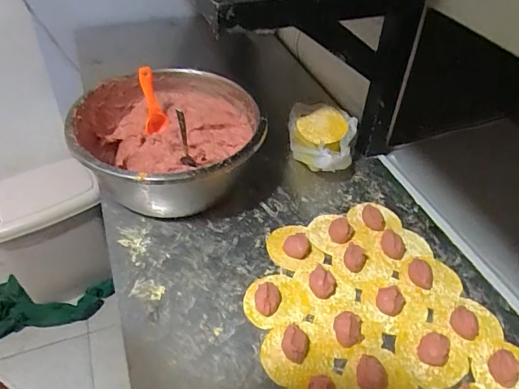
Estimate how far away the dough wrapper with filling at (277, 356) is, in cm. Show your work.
Edge pixels: (291, 323), (290, 388)
Real span ≈ 7.6 cm
Apparent span = √((291 − 290)² + (388 − 323)²) = 65 px
Focal length ≈ 430 px
Distance from the camera = focal length × real span / apparent span = 430 × 7.6 / 65 = 50.3 cm
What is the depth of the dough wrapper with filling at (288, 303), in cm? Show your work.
Edge pixels: (242, 304), (310, 304)
Real span ≈ 8.8 cm
Apparent span = 310 − 242 = 68 px
Distance from the camera = focal length × real span / apparent span = 430 × 8.8 / 68 = 55.6 cm
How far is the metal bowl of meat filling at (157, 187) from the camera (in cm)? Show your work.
Edge pixels: (64, 133), (267, 133)
Real span ≈ 32.6 cm
Apparent span = 267 − 64 = 203 px
Distance from the camera = focal length × real span / apparent span = 430 × 32.6 / 203 = 69.1 cm
